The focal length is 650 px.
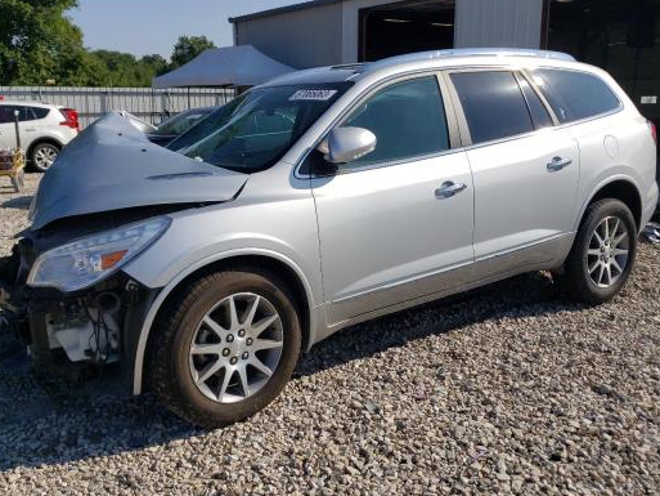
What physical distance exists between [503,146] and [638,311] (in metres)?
1.76

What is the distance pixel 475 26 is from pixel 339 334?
11.6 m

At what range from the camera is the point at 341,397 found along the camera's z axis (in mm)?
3629

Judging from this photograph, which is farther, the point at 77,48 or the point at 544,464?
the point at 77,48

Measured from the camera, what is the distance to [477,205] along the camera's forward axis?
4.07m

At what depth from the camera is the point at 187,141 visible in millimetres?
4382

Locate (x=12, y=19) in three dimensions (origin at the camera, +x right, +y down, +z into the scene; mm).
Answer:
(-15097, -10818, 30603)

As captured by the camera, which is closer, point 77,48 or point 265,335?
point 265,335

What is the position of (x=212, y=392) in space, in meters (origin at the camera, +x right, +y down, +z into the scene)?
(-0.59, 0.72, 3.24)

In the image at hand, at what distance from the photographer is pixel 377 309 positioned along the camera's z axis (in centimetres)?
380

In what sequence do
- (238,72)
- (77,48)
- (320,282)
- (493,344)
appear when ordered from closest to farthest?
(320,282)
(493,344)
(238,72)
(77,48)

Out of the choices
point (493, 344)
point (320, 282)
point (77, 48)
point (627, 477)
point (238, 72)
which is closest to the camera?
point (627, 477)

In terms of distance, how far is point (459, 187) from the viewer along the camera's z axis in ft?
13.0

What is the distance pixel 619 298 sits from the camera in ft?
17.1

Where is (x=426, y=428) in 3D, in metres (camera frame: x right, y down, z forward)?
(0.48, 0.90, 3.28)

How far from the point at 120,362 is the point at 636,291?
164 inches

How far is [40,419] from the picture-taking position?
3.44 metres

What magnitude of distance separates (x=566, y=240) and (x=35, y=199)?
3.50m

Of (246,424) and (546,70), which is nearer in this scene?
(246,424)

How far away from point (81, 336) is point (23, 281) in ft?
1.80

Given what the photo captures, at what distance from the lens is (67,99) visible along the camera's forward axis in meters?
22.6

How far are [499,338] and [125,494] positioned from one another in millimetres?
2628

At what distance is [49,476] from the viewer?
9.70 feet
